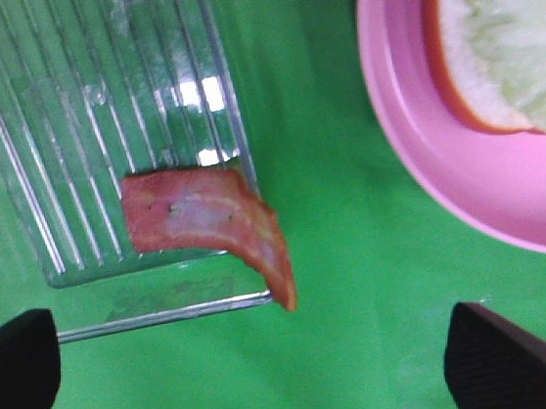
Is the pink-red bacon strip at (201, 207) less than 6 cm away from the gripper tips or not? No
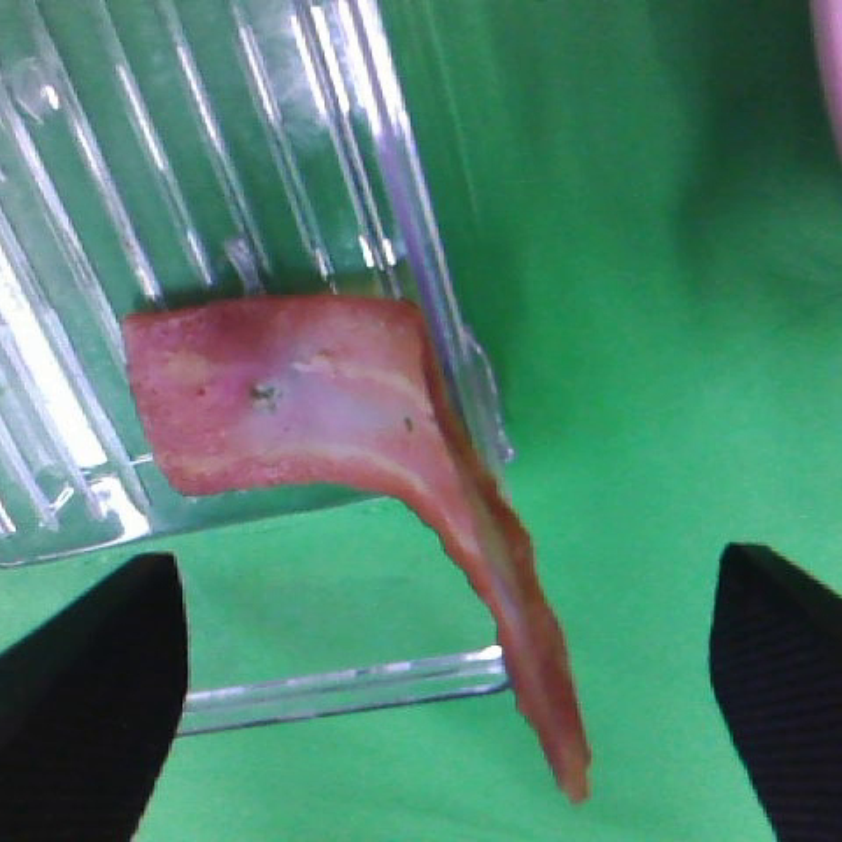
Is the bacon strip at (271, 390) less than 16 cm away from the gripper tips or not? Yes
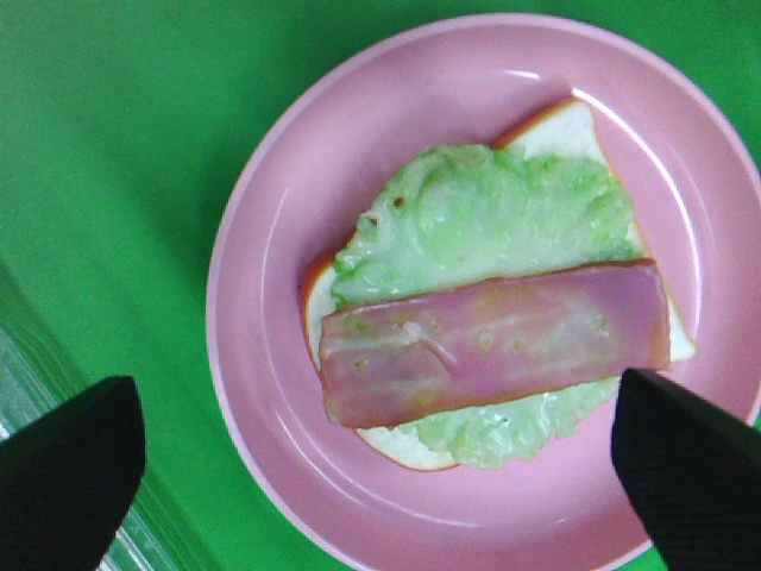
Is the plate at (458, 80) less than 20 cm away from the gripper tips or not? Yes
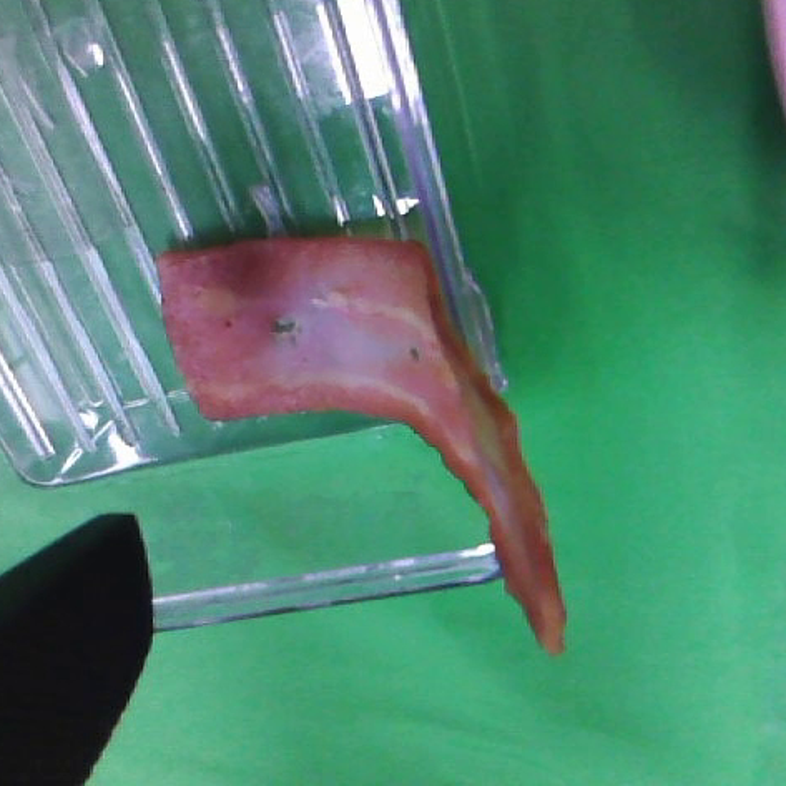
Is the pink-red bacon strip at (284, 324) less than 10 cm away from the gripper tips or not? Yes
